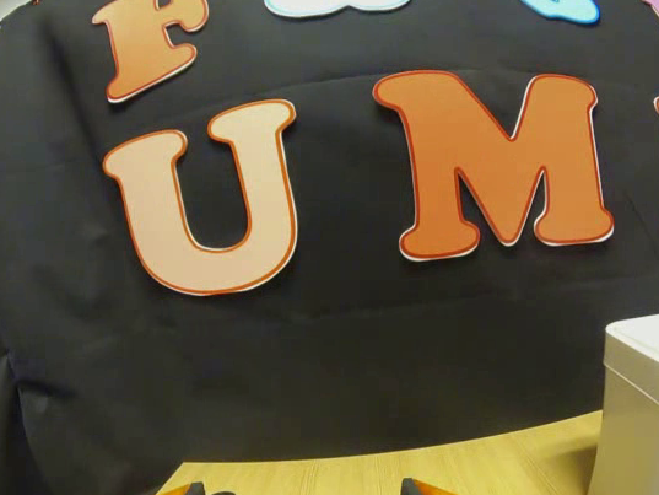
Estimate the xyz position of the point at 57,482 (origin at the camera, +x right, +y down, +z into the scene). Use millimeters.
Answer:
(-605, 559, 560)

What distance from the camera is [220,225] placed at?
63.4 cm

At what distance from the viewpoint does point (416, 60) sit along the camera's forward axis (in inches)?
23.03

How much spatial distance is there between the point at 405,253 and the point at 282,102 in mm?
342

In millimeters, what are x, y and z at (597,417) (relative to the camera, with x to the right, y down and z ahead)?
(513, 323, 544)

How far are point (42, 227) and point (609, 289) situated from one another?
41.39 inches

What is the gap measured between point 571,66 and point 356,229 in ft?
1.695

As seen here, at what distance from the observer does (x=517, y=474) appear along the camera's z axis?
0.441 metres

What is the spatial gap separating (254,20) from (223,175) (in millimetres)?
357

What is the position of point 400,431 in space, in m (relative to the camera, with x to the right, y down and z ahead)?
(0.132, 0.360, 0.611)

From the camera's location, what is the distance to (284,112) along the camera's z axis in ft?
2.014

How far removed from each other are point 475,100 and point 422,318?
415 mm

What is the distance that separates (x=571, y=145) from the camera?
0.543 m

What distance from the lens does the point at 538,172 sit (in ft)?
1.810

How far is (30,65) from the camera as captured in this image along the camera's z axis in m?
0.639

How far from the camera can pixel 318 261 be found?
61.8 centimetres

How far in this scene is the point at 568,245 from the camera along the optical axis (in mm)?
559

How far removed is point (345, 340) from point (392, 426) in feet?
0.655
